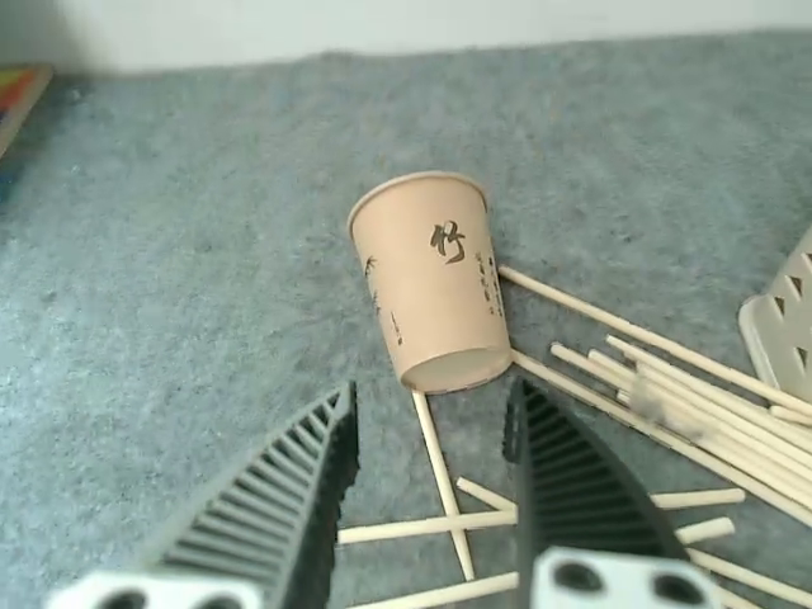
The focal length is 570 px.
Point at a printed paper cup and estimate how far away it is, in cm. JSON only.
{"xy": [432, 283], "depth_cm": 24.8}
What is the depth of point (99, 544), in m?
0.258
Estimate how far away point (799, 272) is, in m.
0.244
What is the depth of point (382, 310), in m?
0.262
